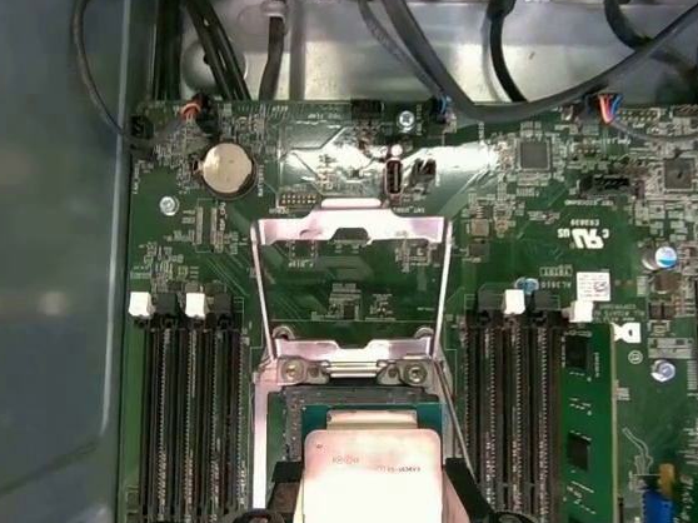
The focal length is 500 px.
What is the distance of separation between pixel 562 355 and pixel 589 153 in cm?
8.3

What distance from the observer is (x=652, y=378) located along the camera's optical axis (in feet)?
0.63

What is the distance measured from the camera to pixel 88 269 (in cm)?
17.2

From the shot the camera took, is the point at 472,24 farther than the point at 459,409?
Yes

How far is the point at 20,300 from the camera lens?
13.6cm

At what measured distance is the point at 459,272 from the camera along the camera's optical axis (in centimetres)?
19.6

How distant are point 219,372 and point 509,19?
19.5 centimetres

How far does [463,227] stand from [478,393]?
0.07 meters

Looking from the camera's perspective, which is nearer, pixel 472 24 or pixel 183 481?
pixel 183 481

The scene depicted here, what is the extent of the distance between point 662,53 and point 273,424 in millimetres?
211

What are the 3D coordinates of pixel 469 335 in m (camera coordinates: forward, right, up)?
(0.191, 0.046, -0.029)

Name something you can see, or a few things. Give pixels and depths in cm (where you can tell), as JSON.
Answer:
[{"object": "cpu", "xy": [372, 492], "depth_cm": 14.9}, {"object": "cover", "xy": [290, 228]}]

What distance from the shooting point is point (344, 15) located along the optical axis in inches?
8.77

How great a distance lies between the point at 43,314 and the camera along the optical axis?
146mm

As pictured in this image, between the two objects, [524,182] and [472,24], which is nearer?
[524,182]

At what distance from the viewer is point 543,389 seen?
0.18 meters

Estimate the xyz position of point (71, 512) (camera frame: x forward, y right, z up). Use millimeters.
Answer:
(160, -92, -83)

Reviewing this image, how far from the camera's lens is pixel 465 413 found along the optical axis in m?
0.19
